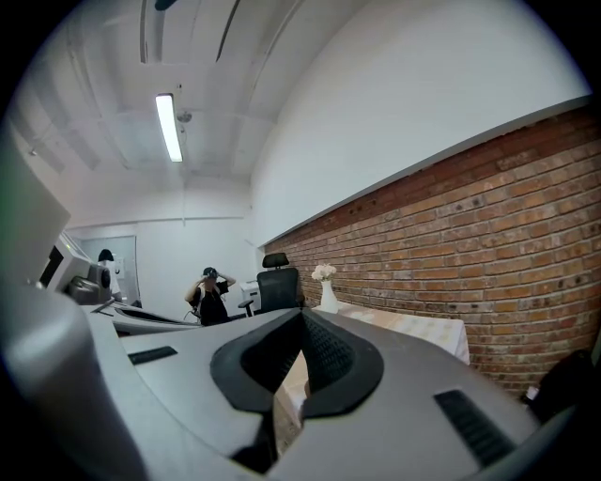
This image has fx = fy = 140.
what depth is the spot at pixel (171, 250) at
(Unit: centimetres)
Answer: 217.8 centimetres
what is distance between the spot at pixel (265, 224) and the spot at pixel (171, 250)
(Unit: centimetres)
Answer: 198.1 centimetres
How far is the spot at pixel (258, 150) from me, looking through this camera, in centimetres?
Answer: 238.2 centimetres
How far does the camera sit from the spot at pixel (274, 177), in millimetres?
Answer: 1836 millimetres
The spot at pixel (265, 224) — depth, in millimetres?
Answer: 2271 millimetres
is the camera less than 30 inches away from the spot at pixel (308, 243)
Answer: no
